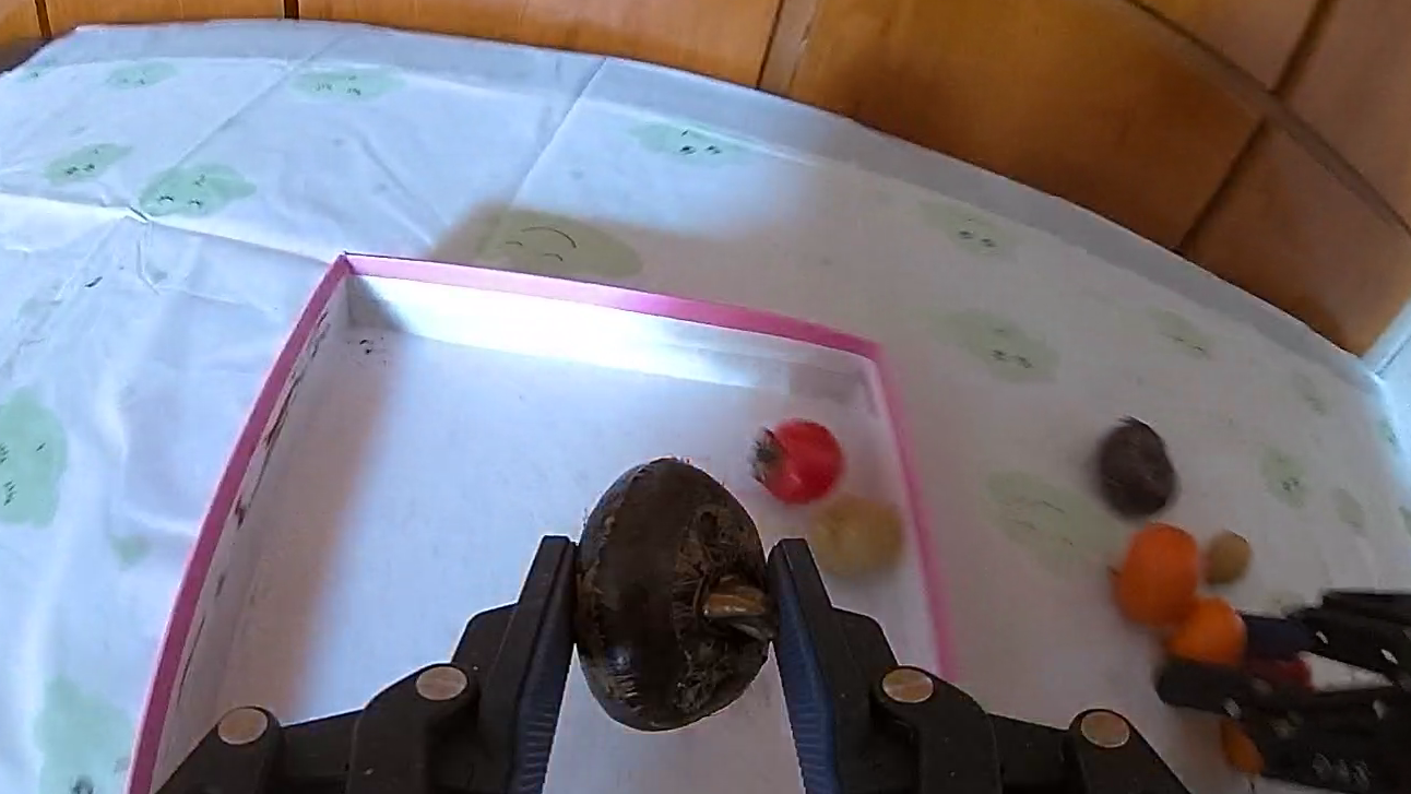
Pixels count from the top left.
On the screen, to get to the red tomato at (803, 461), which vertical direction does the dark brown round fruit at (672, 595) need to take? Answer: Up
Depth check: is the dark brown round fruit at (672, 595) closer to or farther from the camera than the red tomato at (803, 461) is? Answer closer or farther. Answer: Closer
The small tan fruit at (857, 535): which way does the pink-rimmed white tray at (590, 300) have to move to get there, right or left? Answer: Right
Would getting the dark brown round fruit at (672, 595) to the small tan fruit at (857, 535) involve moving it closer to the camera or farther from the camera? Answer: Farther
Compared with the red tomato at (803, 461), is the pink-rimmed white tray at (590, 300) further right or left in the photo? Answer: Left
hey, quick one: if someone slid the dark brown round fruit at (672, 595) over to the pink-rimmed white tray at (590, 300), would it be getting closer to the camera or farther from it? Answer: Farther
